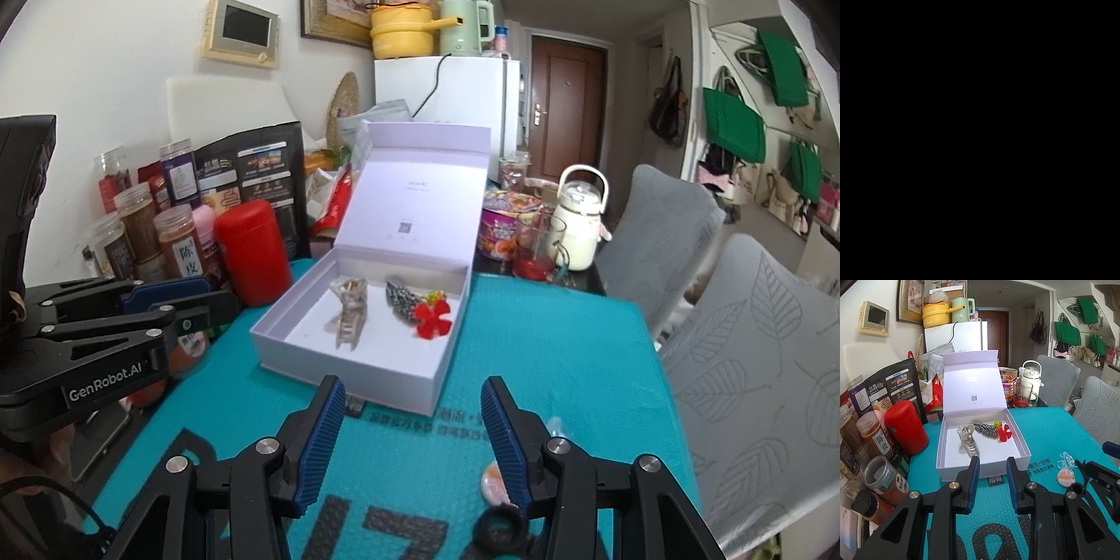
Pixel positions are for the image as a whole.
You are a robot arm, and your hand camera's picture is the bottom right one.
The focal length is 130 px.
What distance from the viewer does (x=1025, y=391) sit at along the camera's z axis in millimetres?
503

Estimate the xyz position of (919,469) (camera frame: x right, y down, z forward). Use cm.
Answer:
(-17.4, 13.7, 33.2)

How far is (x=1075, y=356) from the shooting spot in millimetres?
1567

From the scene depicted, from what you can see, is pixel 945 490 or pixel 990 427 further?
pixel 990 427

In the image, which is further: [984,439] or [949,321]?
[949,321]

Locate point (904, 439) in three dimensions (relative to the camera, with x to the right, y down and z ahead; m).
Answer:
(-0.219, 0.051, 0.336)

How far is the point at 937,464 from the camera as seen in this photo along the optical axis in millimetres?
284

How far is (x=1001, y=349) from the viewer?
3.545 metres

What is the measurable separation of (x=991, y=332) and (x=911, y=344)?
128.86 inches

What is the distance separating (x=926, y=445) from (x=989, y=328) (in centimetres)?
388.4

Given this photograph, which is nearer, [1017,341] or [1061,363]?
[1061,363]

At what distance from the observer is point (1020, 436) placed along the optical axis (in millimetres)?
347

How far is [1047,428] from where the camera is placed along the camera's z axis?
16.96 inches

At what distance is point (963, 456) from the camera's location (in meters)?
0.361

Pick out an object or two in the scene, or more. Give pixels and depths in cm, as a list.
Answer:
- teal-covered bench (1046, 431): 42.1 cm
- red canister (905, 427): 32.5 cm
- open white box (983, 465): 27.5 cm

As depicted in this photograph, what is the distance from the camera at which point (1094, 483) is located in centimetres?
22.7

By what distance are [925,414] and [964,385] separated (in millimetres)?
187

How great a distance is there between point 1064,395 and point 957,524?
2.703ft
